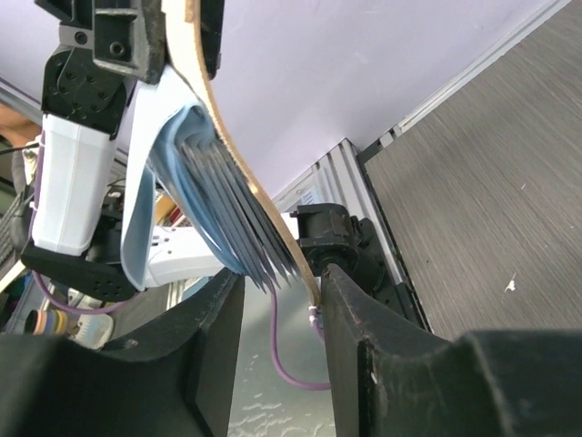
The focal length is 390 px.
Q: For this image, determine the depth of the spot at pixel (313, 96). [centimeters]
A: Close to 68.9 cm.
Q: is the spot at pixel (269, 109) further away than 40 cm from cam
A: yes
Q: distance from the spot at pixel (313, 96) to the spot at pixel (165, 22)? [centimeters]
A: Roughly 58.4 cm.
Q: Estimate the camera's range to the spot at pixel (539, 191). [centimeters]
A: Roughly 43.6 cm from the viewpoint.
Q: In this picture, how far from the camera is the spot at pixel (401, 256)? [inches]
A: It's about 21.1 in away.
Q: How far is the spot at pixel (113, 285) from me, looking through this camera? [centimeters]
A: The depth is 43.4 cm.
